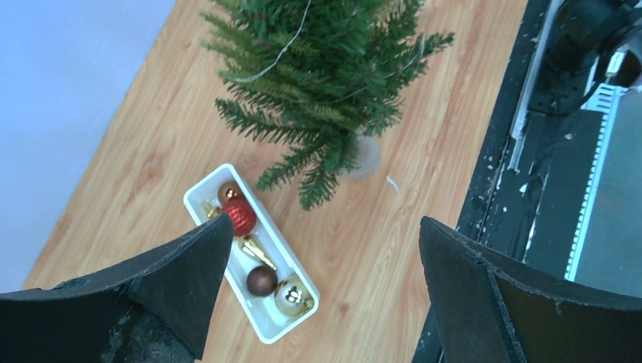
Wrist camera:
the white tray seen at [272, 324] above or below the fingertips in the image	Below
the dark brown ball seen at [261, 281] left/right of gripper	Left
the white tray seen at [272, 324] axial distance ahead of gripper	6.2 cm
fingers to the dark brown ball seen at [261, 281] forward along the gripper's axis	11.2 cm
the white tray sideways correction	Left by 7.9 cm
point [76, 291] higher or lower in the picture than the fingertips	Lower
